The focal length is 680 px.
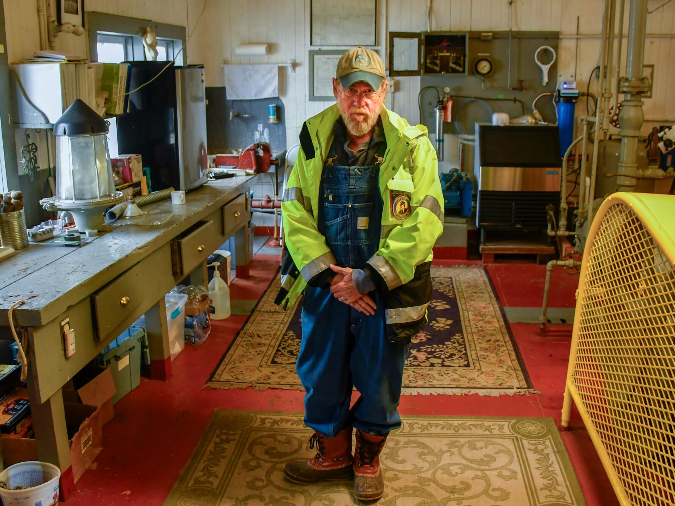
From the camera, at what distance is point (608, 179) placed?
5971 mm

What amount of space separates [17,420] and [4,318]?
66 cm

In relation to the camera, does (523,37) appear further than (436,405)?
Yes

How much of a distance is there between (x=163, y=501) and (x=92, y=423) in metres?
0.49

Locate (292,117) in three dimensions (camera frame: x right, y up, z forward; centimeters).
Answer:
(-43, 128, 650)

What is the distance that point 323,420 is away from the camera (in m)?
2.63

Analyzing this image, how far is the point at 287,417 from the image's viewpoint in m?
3.24

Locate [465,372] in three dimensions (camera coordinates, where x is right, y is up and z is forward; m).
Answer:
(0.69, -0.65, 3.70)

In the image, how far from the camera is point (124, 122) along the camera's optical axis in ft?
14.3

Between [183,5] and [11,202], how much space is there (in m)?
3.35

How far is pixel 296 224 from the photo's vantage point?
2.47 meters

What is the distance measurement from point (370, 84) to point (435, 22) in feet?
13.7

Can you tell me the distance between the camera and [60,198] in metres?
3.26

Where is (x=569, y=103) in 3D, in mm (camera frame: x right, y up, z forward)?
(2056, 1329, 6068)

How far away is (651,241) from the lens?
2.23 m

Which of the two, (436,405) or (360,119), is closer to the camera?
(360,119)

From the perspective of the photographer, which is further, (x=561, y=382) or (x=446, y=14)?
(x=446, y=14)

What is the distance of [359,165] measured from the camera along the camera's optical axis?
8.14 ft

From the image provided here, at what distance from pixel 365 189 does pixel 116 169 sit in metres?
2.12

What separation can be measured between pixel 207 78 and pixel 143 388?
374 centimetres

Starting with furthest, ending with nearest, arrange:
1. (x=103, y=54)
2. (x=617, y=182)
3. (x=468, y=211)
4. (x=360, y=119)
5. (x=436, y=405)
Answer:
(x=468, y=211) → (x=103, y=54) → (x=617, y=182) → (x=436, y=405) → (x=360, y=119)

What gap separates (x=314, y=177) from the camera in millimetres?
2478

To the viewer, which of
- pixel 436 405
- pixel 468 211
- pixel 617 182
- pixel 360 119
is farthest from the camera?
pixel 468 211
